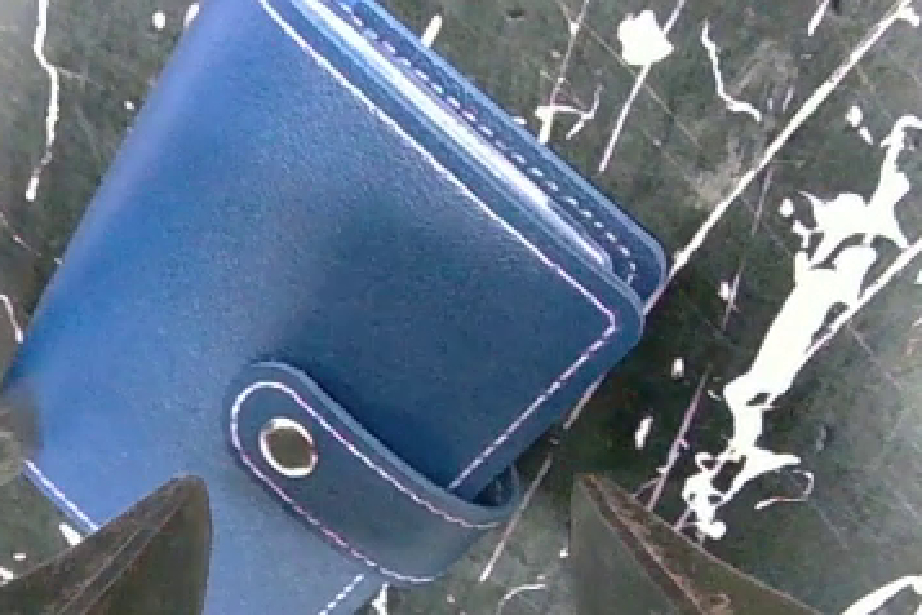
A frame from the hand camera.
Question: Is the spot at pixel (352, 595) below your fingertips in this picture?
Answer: Yes.

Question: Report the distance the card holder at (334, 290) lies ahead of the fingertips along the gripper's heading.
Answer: Roughly 1.8 centimetres.

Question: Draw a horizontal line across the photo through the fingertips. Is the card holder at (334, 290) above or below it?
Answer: Above.

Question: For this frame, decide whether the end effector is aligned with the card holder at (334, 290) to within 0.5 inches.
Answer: No.

